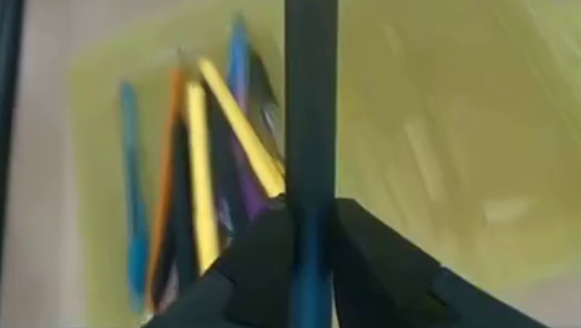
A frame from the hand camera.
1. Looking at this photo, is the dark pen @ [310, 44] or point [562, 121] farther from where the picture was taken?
Point [562, 121]
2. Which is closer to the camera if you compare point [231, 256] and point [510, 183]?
Point [231, 256]
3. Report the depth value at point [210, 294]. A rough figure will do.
Approx. 66 millimetres
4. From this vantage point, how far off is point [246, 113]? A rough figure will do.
Approx. 308 millimetres
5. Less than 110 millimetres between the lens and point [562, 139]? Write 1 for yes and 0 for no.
0
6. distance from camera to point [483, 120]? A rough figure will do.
Approx. 285 millimetres
